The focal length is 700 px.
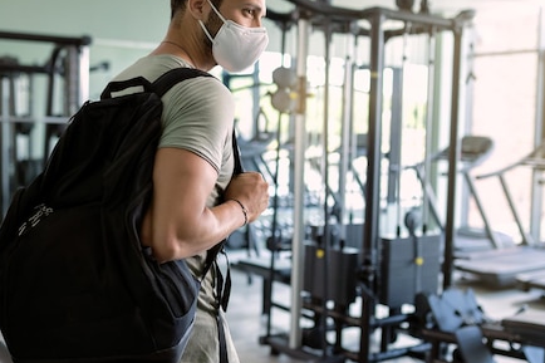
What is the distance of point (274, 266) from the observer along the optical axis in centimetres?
460

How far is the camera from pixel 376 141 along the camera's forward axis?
12.7 feet

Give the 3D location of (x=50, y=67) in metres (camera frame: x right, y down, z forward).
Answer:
(-1.74, -0.90, 5.52)

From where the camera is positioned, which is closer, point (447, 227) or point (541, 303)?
point (447, 227)

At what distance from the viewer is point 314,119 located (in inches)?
212

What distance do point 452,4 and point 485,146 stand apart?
6.71 feet

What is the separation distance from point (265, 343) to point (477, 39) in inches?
207

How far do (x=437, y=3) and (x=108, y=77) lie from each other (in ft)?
12.7

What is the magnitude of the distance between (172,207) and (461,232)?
28.3ft

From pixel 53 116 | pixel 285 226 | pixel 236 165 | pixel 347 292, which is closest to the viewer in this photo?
pixel 236 165

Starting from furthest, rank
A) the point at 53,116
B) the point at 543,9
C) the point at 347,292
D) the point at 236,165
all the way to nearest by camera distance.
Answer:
the point at 543,9 > the point at 53,116 > the point at 347,292 > the point at 236,165

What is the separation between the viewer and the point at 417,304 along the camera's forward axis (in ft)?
13.0

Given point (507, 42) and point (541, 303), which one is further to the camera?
point (507, 42)

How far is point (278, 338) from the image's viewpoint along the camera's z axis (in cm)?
437

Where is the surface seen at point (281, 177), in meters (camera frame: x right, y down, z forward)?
(0.11, -0.04, 8.13)

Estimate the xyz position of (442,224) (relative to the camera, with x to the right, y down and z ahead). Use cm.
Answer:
(194, 49, 800)

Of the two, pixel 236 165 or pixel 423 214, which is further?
pixel 423 214

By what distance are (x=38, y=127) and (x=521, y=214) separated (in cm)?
570

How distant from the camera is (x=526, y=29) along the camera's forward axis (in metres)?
8.58

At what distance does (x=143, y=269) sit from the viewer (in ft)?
3.31

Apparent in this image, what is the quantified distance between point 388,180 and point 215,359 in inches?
134

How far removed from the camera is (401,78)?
168 inches

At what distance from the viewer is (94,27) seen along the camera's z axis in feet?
22.3
